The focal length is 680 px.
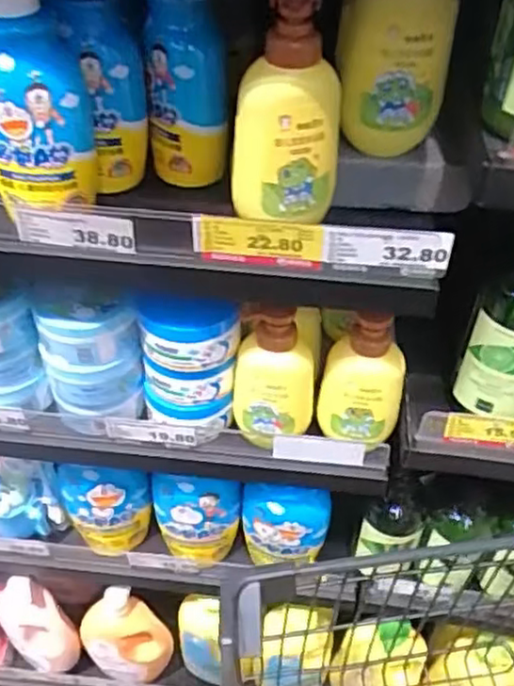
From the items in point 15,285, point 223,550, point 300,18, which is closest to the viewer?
point 300,18

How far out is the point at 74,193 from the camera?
0.51 m

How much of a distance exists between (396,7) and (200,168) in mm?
201

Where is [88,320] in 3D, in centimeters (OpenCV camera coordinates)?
(-14.9, -1.9, 59.8)

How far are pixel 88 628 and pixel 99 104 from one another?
0.77m

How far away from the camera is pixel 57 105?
1.482 ft

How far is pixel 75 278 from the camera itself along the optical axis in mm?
537

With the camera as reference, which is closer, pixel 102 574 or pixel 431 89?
pixel 431 89

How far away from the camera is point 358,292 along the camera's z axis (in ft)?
1.69

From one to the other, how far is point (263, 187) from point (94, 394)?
0.901 ft

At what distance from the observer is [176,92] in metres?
0.52

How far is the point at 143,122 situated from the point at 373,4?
19.7 centimetres

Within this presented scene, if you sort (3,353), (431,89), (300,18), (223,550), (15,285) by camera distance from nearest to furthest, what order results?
(300,18), (431,89), (15,285), (3,353), (223,550)

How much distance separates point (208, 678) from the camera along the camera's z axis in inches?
43.35

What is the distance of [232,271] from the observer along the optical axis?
50.9 centimetres

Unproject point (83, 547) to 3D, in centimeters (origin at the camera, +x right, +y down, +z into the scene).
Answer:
(-22.4, 26.4, 87.5)

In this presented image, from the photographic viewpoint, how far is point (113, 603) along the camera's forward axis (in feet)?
3.09

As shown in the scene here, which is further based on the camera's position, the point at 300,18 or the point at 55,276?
the point at 55,276

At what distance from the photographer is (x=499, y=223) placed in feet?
1.87

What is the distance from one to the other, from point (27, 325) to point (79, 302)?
0.07 m

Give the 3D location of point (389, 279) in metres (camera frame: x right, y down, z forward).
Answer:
(0.101, -0.048, 0.513)

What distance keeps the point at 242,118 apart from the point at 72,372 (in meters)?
0.29

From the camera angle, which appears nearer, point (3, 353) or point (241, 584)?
point (241, 584)
